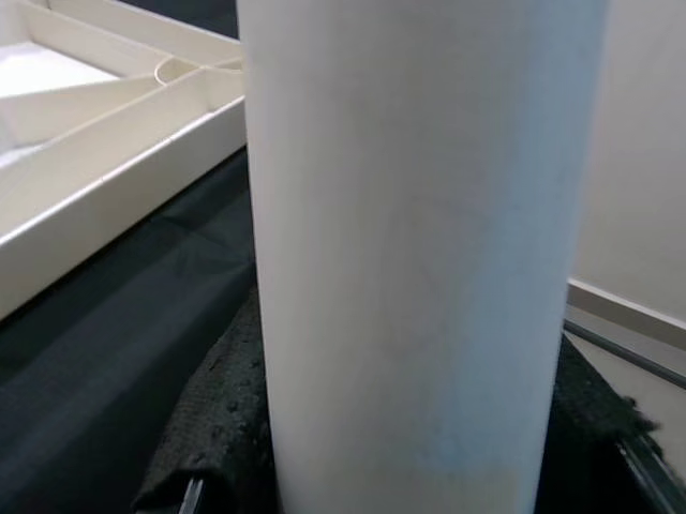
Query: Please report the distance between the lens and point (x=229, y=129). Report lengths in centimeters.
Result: 23.5 cm
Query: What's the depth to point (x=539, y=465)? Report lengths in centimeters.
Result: 6.3 cm
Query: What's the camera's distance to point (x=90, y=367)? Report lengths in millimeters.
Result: 161 mm
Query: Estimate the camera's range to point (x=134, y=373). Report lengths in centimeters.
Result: 16.2 cm
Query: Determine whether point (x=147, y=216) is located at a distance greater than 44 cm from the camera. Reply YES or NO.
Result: NO
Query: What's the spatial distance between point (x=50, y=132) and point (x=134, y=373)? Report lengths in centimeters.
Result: 17.2 cm
